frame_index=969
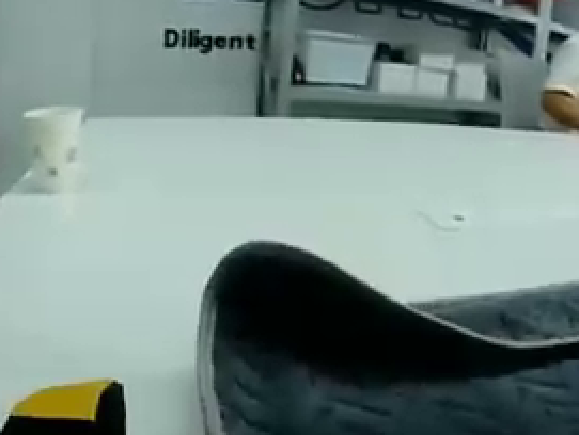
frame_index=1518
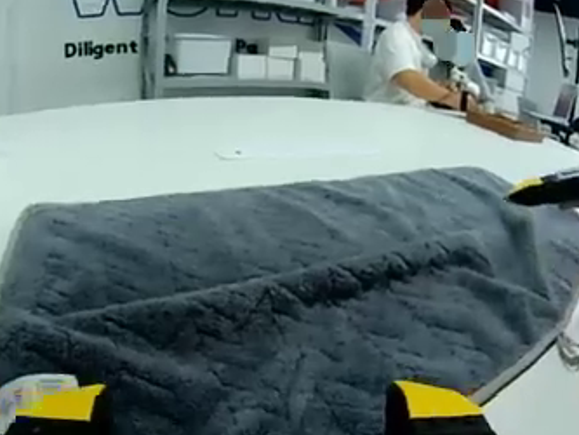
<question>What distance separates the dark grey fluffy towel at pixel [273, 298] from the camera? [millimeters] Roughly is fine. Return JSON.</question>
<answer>{"answer_mm": 224}</answer>
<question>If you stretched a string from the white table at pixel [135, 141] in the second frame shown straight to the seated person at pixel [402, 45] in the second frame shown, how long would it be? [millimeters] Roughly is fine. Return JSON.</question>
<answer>{"answer_mm": 1444}</answer>
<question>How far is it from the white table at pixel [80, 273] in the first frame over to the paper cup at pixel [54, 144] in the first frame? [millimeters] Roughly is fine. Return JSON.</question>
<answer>{"answer_mm": 195}</answer>
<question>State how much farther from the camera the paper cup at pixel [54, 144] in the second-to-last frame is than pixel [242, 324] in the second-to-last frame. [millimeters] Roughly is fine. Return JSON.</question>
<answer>{"answer_mm": 213}</answer>
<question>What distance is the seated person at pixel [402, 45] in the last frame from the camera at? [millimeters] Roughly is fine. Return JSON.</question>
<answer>{"answer_mm": 1555}</answer>
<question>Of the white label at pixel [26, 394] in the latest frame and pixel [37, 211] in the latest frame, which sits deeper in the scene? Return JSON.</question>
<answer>{"answer": "pixel [37, 211] in the latest frame"}</answer>
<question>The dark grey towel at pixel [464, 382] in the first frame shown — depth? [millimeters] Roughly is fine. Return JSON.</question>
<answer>{"answer_mm": 192}</answer>
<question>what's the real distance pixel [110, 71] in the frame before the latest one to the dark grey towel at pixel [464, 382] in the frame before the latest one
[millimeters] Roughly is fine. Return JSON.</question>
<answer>{"answer_mm": 2555}</answer>
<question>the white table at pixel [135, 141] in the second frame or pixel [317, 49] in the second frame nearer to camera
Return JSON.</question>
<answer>{"answer": "white table at pixel [135, 141] in the second frame"}</answer>
